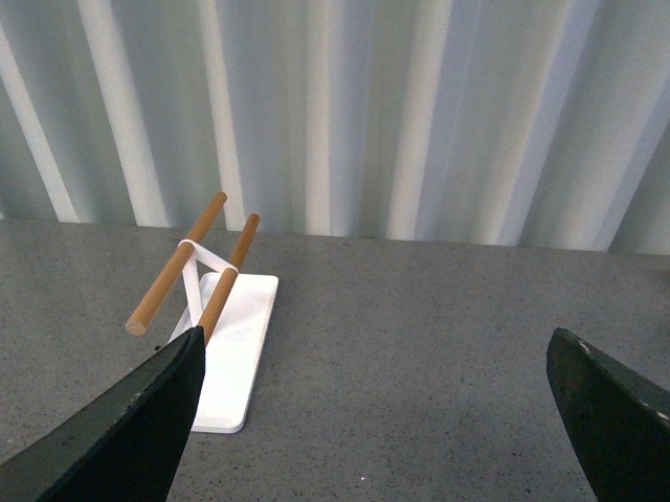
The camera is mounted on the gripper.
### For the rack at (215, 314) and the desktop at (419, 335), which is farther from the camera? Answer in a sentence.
Between the rack at (215, 314) and the desktop at (419, 335), the one lying at greater depth is the desktop.

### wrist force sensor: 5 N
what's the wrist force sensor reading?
The wrist force sensor reads 5 N.

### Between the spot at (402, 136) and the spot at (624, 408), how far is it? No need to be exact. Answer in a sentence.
The direct distance between the spot at (624, 408) and the spot at (402, 136) works out to 58 cm.

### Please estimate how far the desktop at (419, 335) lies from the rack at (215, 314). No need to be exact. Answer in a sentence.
A straight line from the desktop at (419, 335) to the rack at (215, 314) would be 26 cm long.

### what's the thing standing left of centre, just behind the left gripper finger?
a small rack with two wooden rods

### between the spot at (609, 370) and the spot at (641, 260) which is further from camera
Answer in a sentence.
Given the spot at (609, 370) and the spot at (641, 260), the farther one from the lens is the spot at (641, 260).

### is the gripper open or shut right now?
open

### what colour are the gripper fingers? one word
Black

